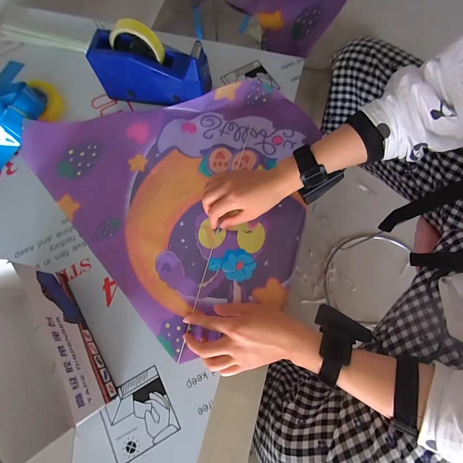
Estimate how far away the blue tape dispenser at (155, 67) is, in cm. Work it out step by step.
Opposite edges: (86, 54), (209, 69)
Physical span ≈ 22.9 cm
Apparent span = √((209 - 86)² + (69 - 54)²) = 124 px
Focal length ≈ 250 px
Depth = focal length × physical span / apparent span = 250 × 22.9 / 124 = 46.2 cm
